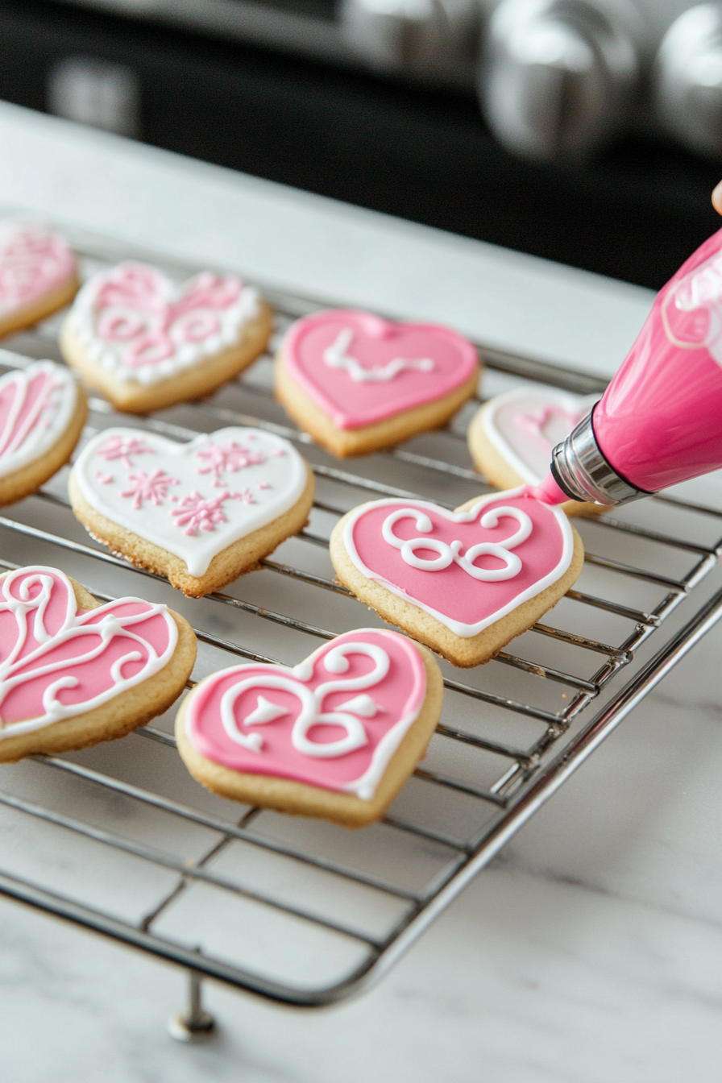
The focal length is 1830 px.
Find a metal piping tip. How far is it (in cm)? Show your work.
Position in the image: (589, 470)
Endpoints: (564, 441), (620, 503)
Apparent size = √((620 − 564)² + (503 − 441)²) = 84 px
Physical size ≈ 2.3 cm
Depth = focal length × physical size ÷ apparent size = 1830 × 2.3 ÷ 84 = 50.1 cm
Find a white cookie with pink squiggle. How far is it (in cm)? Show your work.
Position in the image: (192, 501)
Endpoints: (72, 497), (309, 506)
Apparent size = √((309 − 72)² + (506 − 497)²) = 237 px
Physical size ≈ 7.4 cm
Depth = focal length × physical size ÷ apparent size = 1830 × 7.4 ÷ 237 = 57.1 cm
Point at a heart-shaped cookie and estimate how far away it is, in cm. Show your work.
Position in the image: (316, 728)
Endpoints: (182, 756), (440, 699)
Apparent size = √((440 − 182)² + (756 − 699)²) = 264 px
Physical size ≈ 7.0 cm
Depth = focal length × physical size ÷ apparent size = 1830 × 7.0 ÷ 264 = 48.5 cm
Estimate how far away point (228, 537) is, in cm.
55.0
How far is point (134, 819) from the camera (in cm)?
49.0
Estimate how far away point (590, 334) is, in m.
0.725
